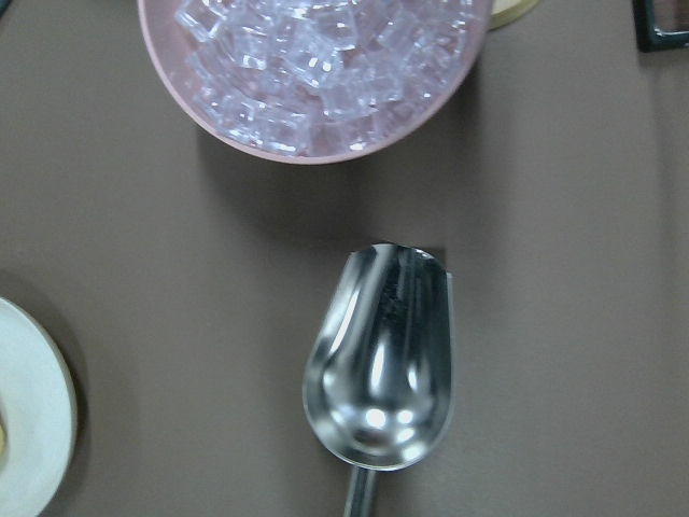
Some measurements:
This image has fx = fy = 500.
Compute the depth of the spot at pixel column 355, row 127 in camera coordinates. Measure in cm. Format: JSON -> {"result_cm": 29.3}
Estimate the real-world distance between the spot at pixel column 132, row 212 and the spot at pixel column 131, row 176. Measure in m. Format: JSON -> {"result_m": 0.028}
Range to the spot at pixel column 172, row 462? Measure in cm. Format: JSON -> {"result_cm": 38.6}
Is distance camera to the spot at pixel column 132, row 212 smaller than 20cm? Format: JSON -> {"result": false}
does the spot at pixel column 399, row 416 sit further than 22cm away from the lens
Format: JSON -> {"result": true}
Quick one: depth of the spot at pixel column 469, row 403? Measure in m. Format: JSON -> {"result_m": 0.356}
